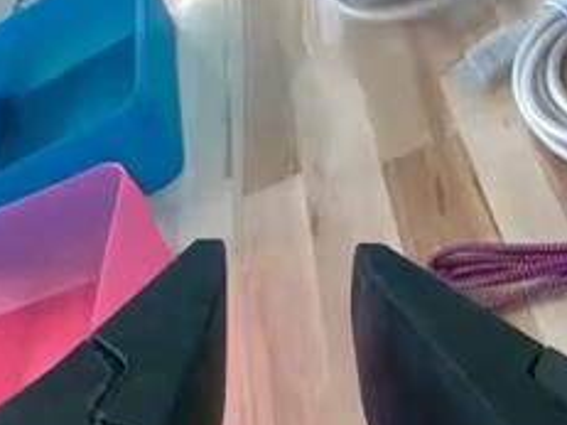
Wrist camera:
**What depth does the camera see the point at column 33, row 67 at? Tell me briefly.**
The depth is 0.717 meters.

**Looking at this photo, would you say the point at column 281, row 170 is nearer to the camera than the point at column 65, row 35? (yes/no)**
Yes

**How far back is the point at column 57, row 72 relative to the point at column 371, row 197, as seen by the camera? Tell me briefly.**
The gap is 0.297 meters.

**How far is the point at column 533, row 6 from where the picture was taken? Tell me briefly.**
Roughly 0.463 meters.

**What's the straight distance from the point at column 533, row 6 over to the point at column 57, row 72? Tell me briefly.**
Looks like 0.439 meters.

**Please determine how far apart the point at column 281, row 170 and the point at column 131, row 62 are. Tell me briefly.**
I'd say 0.257 meters.

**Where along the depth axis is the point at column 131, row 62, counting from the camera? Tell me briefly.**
About 0.671 meters.

